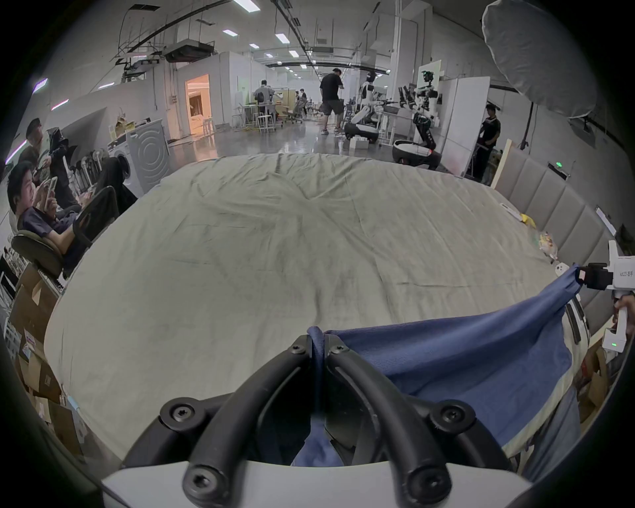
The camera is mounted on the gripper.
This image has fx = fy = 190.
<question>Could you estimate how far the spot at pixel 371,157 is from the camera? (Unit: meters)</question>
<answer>2.632 m</answer>
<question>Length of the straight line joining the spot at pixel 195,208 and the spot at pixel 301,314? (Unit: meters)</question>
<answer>0.445 m</answer>
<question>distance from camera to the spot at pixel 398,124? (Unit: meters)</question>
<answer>3.525 m</answer>
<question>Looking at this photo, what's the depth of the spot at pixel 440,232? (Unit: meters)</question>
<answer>0.435 m</answer>
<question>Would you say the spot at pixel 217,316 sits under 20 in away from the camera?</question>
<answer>yes</answer>
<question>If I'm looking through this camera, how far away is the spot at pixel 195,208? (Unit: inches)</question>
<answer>18.2 in</answer>
